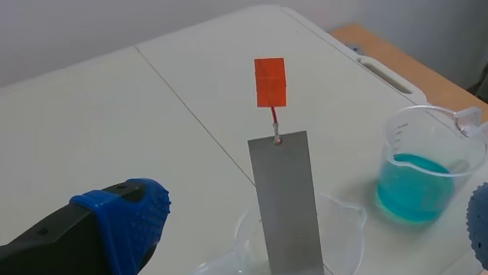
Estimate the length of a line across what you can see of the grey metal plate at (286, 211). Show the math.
Real span ~ 4.4 cm
Opposite edges: (261, 221), (316, 213)
Span in the image = sqrt((316 - 261)**2 + (221 - 213)**2) = 56 px
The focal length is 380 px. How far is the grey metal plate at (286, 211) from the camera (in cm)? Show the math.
Depth = focal length * real span / span in the image = 380 * 4.4 / 56 = 29.9 cm
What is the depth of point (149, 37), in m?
0.714
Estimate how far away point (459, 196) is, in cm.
42.0
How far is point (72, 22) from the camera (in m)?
0.621
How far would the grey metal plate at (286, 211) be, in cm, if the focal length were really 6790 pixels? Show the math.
Depth = focal length * real span / span in the image = 6790 * 4.4 / 56 = 533.5 cm
